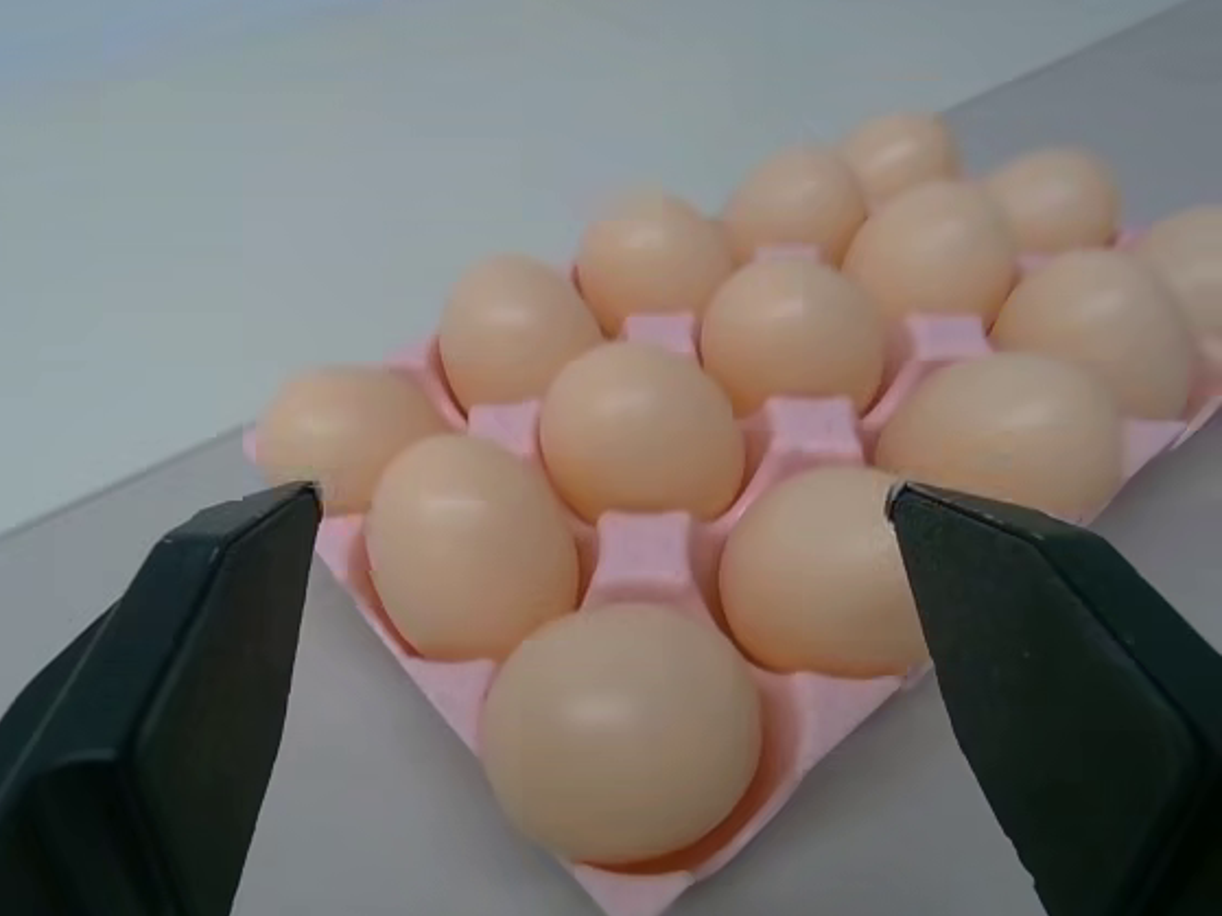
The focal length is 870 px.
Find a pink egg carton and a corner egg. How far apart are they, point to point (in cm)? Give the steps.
Pink egg carton: pixel (648, 556), depth ~ 15.5 cm
Corner egg: pixel (621, 731), depth ~ 12.2 cm
Offset in the image plane ~ 2.3 cm
Depth offset = 15.5 - 12.2 = 3.3 cm
Total distance = sqrt(offset in the image plane**2 + depth offset**2) = sqrt(2.3**2 + 3.3**2) = 4.0 cm
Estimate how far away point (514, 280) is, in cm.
20.3
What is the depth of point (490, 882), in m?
0.147
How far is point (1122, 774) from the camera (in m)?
0.065
